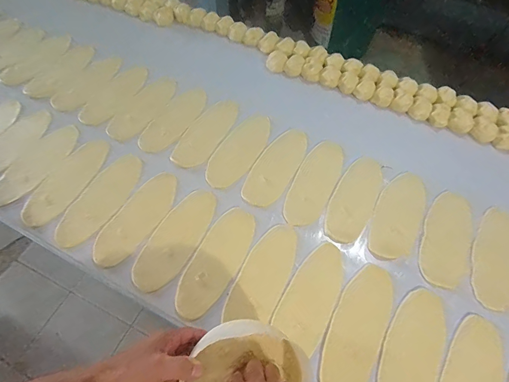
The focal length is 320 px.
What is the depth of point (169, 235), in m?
0.632
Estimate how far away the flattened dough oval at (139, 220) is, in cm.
65.3
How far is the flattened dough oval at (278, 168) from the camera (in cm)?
72.2
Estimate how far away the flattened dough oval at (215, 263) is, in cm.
61.5
